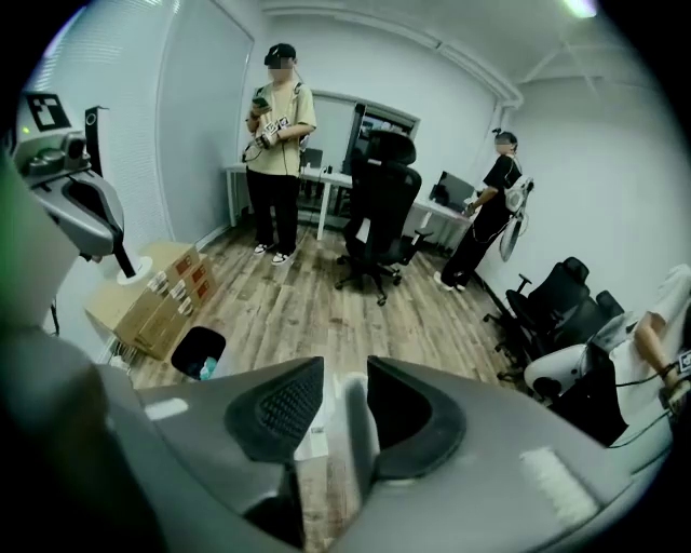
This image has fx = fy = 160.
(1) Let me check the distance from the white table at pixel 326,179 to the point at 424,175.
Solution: It comes to 1.52 meters.
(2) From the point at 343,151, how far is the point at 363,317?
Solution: Around 2.25 meters.
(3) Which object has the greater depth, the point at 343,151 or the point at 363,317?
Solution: The point at 343,151 is further away.
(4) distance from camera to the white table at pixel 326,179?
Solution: The camera is 1.52 meters from the white table at pixel 326,179.
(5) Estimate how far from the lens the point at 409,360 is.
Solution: Estimated at 1.01 meters.
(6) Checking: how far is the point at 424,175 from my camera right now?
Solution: 2.02 meters, roughly.
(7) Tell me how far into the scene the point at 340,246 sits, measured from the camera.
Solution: Roughly 2.00 meters from the viewpoint.
